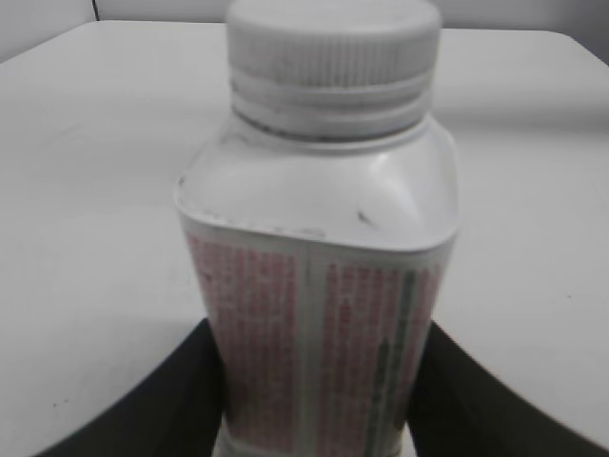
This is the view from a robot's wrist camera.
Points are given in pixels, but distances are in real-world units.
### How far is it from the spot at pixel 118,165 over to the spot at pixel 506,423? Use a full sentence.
The estimated distance from the spot at pixel 506,423 to the spot at pixel 118,165 is 267 millimetres.

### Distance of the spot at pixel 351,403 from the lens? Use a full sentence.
From the look of it, the spot at pixel 351,403 is 94 millimetres from the camera.

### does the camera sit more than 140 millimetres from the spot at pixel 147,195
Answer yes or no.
Yes.

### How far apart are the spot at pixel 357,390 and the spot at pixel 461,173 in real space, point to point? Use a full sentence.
The direct distance between the spot at pixel 357,390 and the spot at pixel 461,173 works out to 208 millimetres.

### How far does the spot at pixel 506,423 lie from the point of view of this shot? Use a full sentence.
Looking through the camera, the spot at pixel 506,423 is about 73 millimetres away.

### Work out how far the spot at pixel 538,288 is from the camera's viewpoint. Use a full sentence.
Along the camera's viewing axis, the spot at pixel 538,288 is 199 millimetres out.

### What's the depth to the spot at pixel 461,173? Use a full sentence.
The camera sees the spot at pixel 461,173 at a depth of 275 millimetres.

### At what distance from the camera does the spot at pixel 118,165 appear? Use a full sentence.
The distance from the camera to the spot at pixel 118,165 is 289 millimetres.

